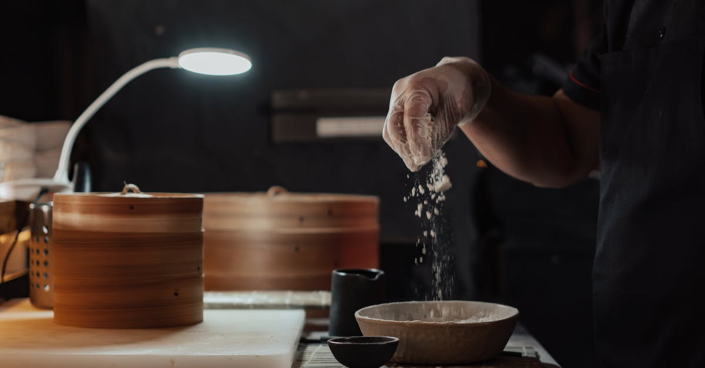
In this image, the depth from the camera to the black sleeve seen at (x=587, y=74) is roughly 129.4 cm.
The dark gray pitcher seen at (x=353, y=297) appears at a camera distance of 113.4 cm.
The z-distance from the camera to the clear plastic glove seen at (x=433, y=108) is 113.0 cm.
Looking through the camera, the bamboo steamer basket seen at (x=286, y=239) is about 133.7 cm away.
